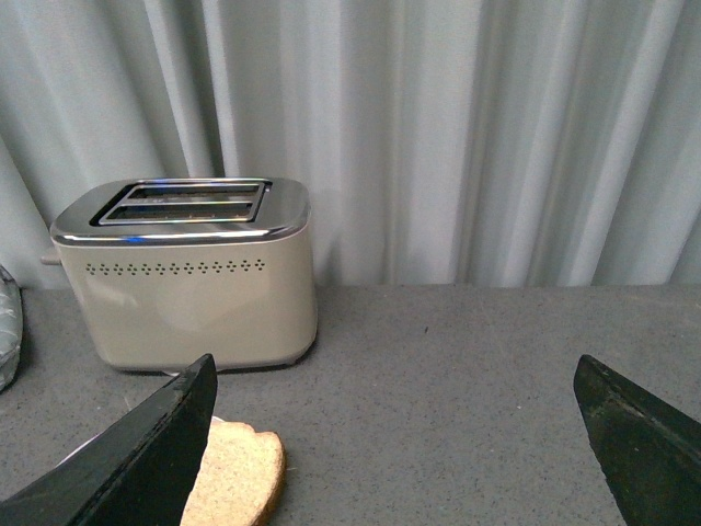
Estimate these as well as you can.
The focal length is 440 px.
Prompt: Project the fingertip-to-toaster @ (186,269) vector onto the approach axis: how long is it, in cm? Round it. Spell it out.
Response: Twenty-eight centimetres.

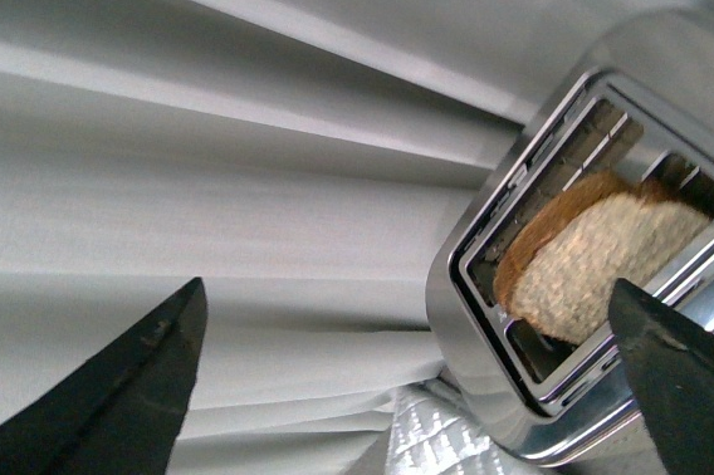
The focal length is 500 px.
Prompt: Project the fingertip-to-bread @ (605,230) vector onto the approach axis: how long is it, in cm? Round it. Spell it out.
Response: Twelve centimetres.

